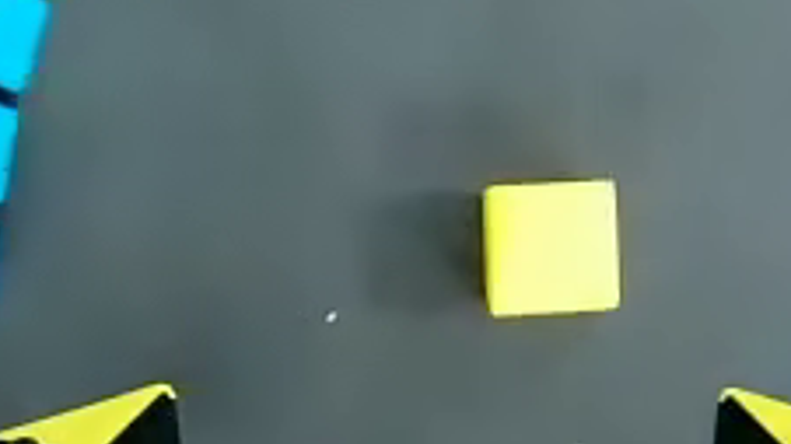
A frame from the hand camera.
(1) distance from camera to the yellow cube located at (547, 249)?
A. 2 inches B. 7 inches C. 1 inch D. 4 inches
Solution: B. 7 inches
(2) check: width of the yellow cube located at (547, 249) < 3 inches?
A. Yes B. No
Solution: A. Yes
